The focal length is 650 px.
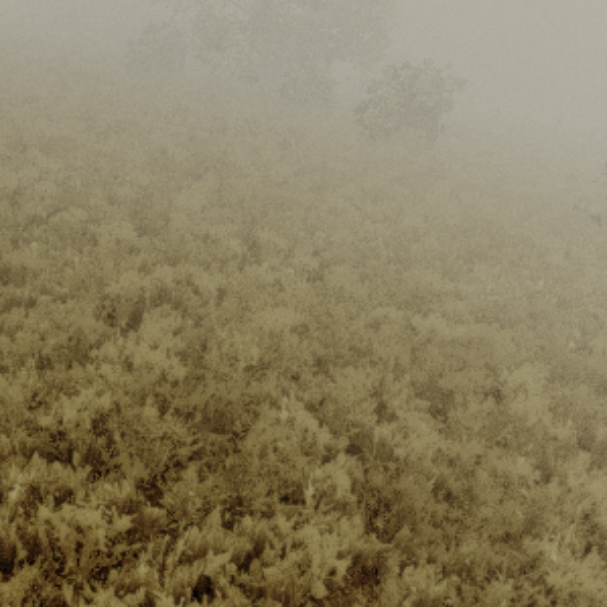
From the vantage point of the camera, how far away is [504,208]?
56.0 feet

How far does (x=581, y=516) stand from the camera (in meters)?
5.88

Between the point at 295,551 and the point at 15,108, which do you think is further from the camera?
the point at 15,108

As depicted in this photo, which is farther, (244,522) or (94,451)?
(94,451)

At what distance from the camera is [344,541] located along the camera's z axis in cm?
476

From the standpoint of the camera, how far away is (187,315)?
821 centimetres

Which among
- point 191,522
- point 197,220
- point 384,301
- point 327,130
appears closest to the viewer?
point 191,522

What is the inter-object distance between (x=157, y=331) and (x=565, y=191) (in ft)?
60.4

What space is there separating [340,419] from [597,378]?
3.74 m

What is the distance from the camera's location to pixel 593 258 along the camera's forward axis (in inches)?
547

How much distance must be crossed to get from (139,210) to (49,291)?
3.34 metres

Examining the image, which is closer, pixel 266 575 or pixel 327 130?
pixel 266 575

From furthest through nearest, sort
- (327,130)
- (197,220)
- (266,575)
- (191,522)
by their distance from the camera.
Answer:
(327,130) > (197,220) > (191,522) > (266,575)

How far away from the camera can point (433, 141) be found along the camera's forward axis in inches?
1054

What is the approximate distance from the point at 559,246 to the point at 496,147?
17.0m

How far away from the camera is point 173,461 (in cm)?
506

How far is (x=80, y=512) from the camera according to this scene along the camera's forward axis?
3822 mm

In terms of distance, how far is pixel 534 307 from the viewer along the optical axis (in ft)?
35.1

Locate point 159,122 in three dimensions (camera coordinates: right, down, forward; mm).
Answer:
(-4735, -5801, 20795)

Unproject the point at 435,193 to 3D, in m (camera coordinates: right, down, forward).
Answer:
(3.17, -2.73, 17.59)

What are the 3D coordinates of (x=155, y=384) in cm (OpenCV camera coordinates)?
(-132, 72, 556)

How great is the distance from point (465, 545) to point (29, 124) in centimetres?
1469
